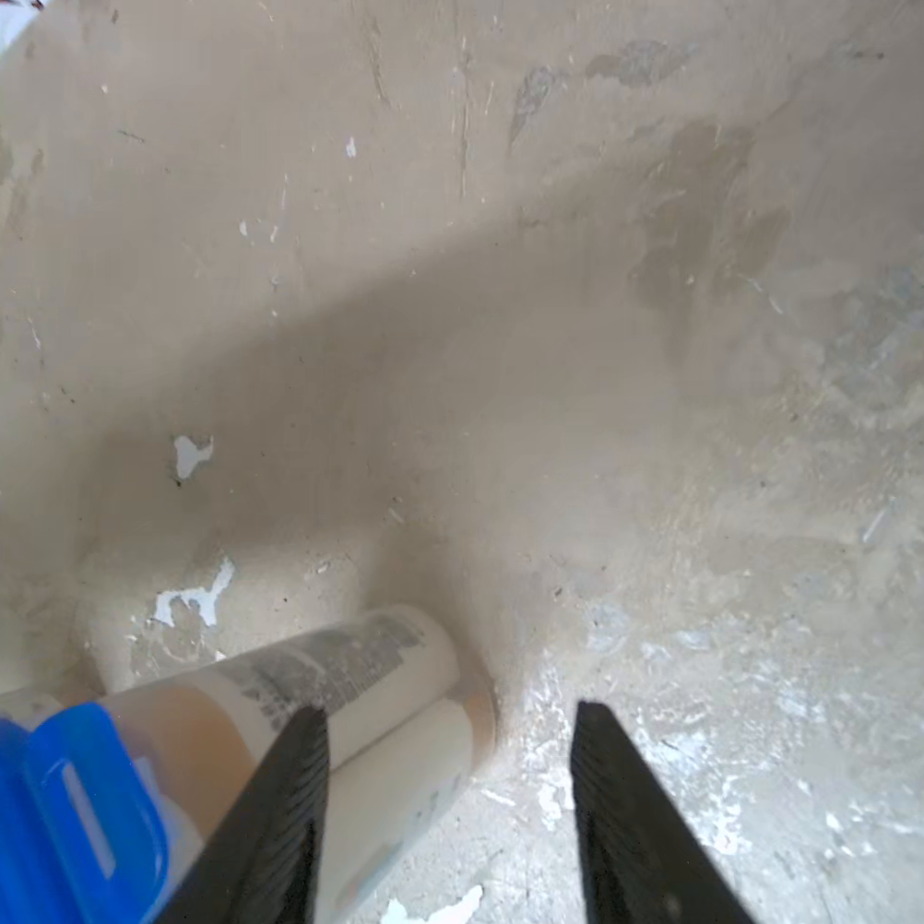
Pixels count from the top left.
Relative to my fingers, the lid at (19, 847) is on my left.
